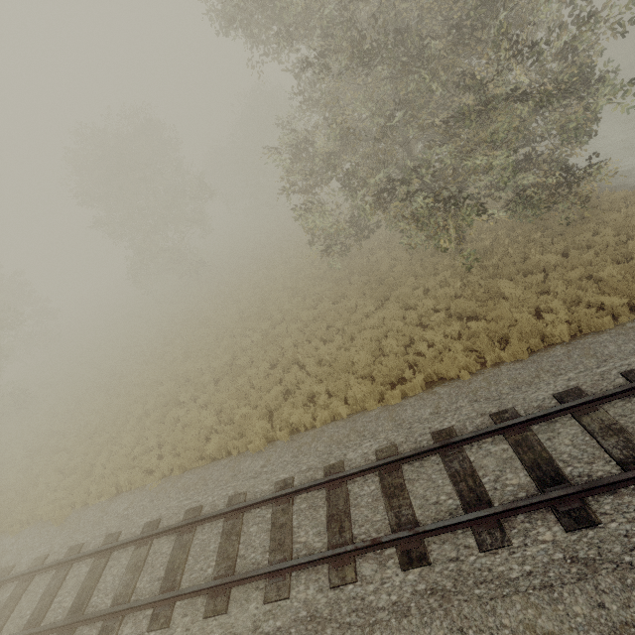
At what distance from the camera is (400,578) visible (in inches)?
220

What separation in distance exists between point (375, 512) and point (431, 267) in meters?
11.0

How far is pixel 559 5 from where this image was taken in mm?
9406

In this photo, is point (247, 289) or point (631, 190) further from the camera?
point (247, 289)

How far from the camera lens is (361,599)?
5602 millimetres

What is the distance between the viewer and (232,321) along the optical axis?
61.8ft

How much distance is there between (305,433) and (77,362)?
2589 cm

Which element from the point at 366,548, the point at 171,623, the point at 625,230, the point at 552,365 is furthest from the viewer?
the point at 625,230

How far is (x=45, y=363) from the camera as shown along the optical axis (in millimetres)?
31141

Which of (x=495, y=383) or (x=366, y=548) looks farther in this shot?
(x=495, y=383)

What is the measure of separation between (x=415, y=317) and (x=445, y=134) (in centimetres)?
606

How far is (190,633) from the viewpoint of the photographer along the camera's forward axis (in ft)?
20.7

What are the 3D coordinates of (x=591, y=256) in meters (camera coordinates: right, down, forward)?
(9.43, -2.10, 10.91)

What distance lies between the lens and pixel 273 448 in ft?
31.4

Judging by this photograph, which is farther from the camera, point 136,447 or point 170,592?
point 136,447

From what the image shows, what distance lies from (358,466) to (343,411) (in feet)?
6.87

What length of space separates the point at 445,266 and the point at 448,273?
58 cm

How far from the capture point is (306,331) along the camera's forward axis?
15.1 meters

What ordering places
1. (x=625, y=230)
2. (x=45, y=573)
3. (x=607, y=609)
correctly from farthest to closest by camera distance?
(x=625, y=230) > (x=45, y=573) > (x=607, y=609)

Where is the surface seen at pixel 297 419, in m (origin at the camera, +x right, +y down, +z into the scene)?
(-0.65, 3.25, 10.13)

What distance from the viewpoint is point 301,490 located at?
771 cm

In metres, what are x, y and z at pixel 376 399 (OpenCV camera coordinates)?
(1.82, 2.53, 9.81)
